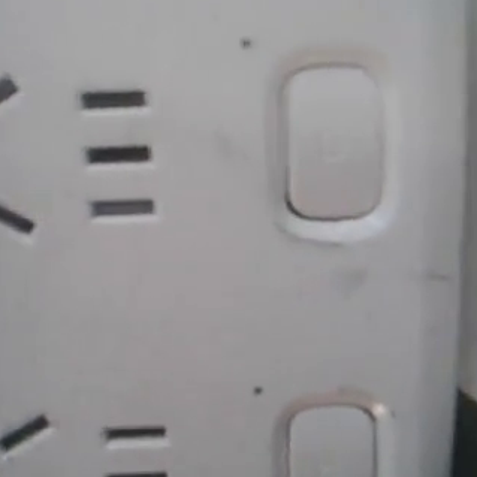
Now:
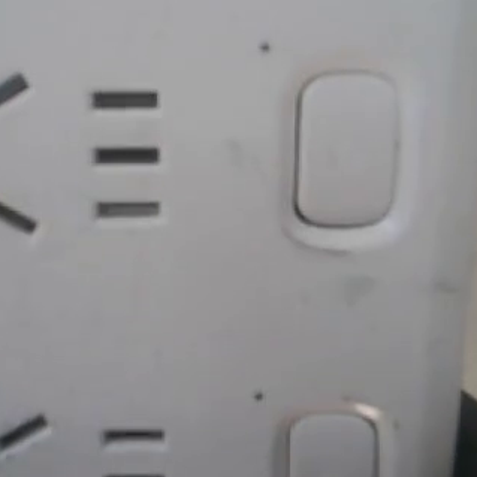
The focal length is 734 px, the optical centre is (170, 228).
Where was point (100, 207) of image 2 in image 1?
moved
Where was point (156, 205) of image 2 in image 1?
moved
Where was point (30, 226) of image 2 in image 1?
moved
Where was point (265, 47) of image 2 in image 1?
moved
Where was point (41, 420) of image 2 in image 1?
moved
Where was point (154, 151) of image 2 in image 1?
moved
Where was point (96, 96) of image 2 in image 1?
moved
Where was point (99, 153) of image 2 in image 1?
moved
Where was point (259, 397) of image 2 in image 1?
moved
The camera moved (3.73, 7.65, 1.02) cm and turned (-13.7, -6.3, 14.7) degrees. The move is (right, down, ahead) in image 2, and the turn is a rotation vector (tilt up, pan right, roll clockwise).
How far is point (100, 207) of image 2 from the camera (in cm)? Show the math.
Match in image 1: it moved, so can't triangulate
Depth ≈ 7.9 cm
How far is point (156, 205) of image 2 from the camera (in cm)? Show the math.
Match in image 1: it moved, so can't triangulate
Depth ≈ 7.9 cm
